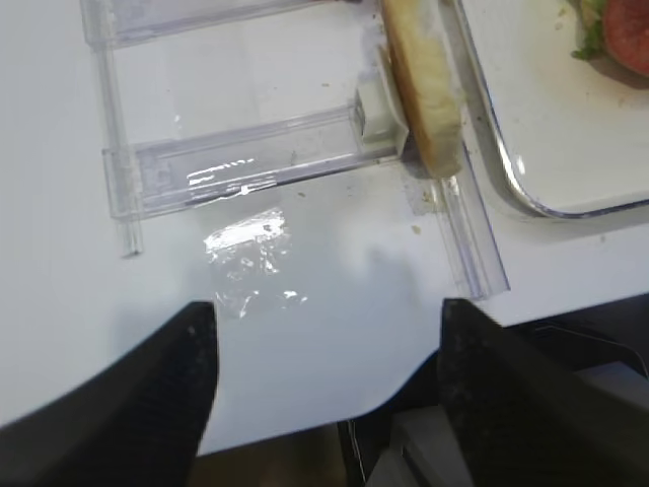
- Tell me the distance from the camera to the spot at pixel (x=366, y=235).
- about 26cm
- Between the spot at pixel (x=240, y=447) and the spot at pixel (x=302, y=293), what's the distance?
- about 8cm
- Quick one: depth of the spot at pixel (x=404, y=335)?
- about 25cm
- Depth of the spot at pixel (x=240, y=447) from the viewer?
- about 25cm
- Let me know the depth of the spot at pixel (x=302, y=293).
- about 25cm
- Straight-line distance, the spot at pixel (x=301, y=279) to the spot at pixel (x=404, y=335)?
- about 6cm
